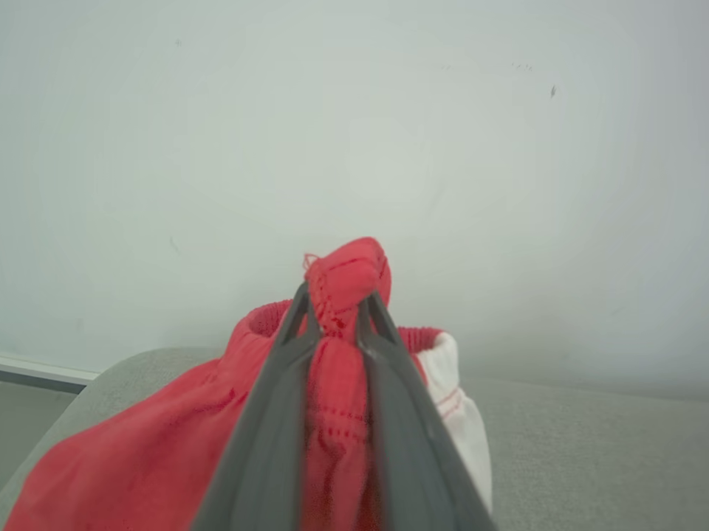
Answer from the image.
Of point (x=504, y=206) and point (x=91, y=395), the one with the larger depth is point (x=504, y=206).
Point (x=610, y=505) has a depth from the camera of 9.8 inches.
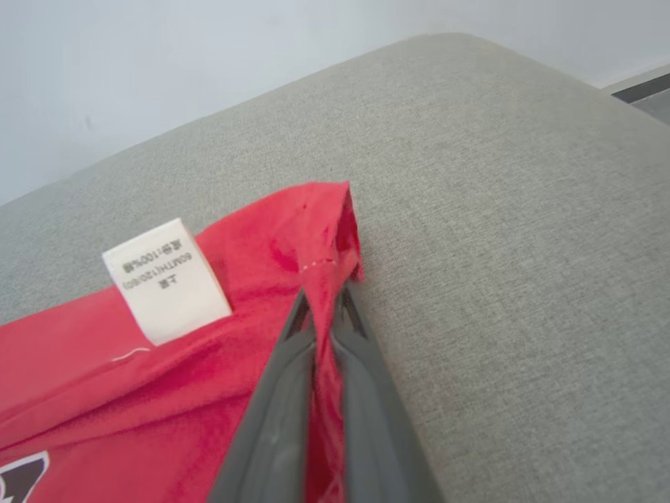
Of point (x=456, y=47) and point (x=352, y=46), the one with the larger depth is point (x=352, y=46).
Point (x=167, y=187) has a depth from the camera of 10.6 inches.
